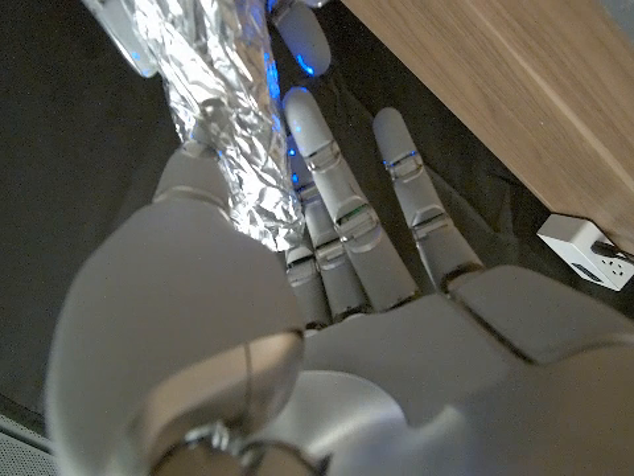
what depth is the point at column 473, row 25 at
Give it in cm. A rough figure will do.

32cm from the camera.

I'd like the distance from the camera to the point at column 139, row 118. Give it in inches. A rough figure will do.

I'd estimate 17in.

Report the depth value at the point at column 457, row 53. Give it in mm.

370mm from the camera.

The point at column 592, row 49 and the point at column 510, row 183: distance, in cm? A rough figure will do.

Approximately 30cm.

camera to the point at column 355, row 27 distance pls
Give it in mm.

The point at column 355, row 27 sits about 473mm away.

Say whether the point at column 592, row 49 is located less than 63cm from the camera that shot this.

yes

